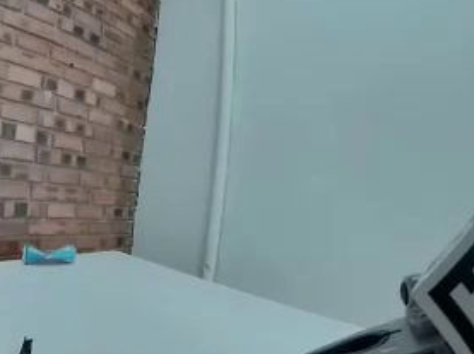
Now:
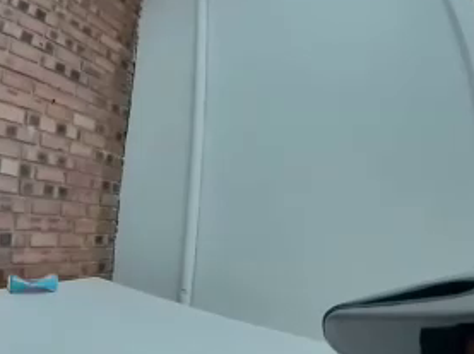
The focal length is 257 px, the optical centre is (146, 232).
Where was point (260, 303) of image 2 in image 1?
[287, 283]
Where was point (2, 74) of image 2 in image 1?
[17, 36]
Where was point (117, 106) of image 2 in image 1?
[138, 73]
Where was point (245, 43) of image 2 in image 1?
[277, 7]
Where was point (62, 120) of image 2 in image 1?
[80, 85]
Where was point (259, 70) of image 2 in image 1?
[292, 36]
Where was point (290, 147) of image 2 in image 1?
[325, 118]
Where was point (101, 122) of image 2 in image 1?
[122, 88]
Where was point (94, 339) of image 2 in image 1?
[115, 315]
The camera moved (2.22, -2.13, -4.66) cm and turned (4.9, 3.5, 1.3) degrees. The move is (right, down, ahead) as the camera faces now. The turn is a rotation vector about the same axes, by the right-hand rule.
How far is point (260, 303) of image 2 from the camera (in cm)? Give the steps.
Match in image 1: (287, 283)
Lens distortion: too large to triangulate
Depth by eye ≈ 78.6 cm
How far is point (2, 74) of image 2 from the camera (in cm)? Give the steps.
Match in image 1: (17, 36)
Lens distortion: too large to triangulate
Depth by eye ≈ 71.8 cm
